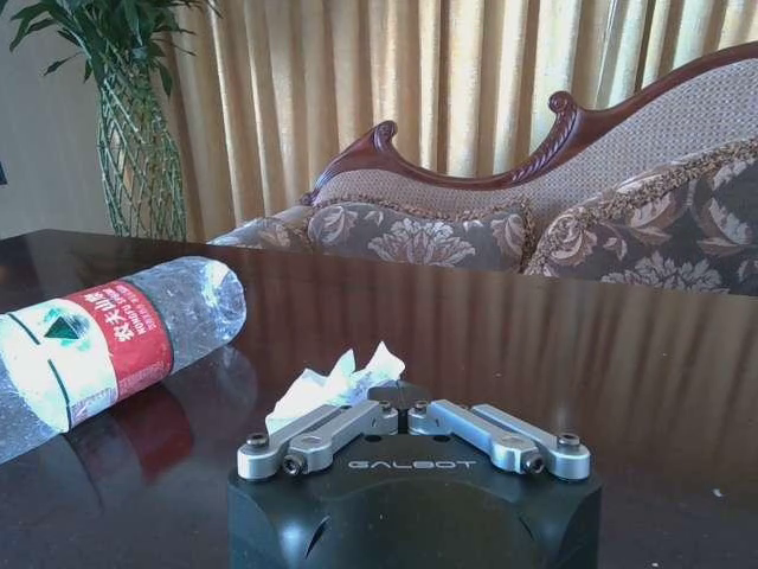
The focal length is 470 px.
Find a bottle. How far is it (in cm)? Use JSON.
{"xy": [83, 350], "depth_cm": 21.7}
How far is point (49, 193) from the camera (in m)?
2.33
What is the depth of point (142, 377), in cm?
24.2
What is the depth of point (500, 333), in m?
0.32
